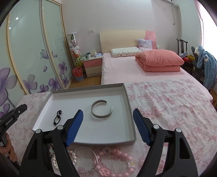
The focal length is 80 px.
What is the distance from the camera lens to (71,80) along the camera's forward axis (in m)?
1.999

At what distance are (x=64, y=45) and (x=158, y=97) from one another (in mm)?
2233

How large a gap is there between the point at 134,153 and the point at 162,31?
2766 mm

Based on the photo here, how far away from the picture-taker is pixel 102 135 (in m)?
0.184

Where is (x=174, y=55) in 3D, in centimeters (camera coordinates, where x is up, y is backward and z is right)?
(49.5, -87.8, 98.1)

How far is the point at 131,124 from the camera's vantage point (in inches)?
7.54

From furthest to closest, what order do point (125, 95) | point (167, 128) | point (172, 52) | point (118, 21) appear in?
point (118, 21), point (172, 52), point (125, 95), point (167, 128)

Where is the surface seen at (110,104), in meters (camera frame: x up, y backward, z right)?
(-0.051, -0.269, 0.006)

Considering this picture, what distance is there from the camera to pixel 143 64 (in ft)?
3.639

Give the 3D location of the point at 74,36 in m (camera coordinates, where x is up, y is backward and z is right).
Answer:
(1.221, -1.595, -0.817)

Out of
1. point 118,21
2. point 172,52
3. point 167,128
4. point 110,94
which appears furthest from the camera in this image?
point 118,21

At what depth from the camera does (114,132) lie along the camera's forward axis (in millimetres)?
190

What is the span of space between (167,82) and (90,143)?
1.264 feet

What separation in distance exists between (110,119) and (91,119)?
2.15 inches

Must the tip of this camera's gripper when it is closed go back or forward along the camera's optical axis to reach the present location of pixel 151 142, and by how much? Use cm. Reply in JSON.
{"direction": "back", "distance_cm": 7.5}

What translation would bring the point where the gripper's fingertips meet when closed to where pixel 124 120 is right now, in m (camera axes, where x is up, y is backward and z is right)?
(-0.051, -0.083, 0.042)

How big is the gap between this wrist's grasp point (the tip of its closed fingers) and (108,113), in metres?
0.110

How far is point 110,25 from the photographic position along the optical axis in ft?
5.386

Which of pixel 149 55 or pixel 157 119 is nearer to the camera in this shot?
pixel 157 119

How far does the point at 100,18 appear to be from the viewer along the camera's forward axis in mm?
1525

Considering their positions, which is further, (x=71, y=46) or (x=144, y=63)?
(x=71, y=46)

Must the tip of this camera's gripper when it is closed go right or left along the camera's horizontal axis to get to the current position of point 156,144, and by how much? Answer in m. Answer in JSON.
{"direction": "right", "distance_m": 0.037}

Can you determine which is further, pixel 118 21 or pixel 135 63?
pixel 118 21

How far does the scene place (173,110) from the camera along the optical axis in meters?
0.200

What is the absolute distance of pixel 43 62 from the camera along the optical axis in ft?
3.433

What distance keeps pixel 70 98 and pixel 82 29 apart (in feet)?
6.850

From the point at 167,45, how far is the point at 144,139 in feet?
9.445
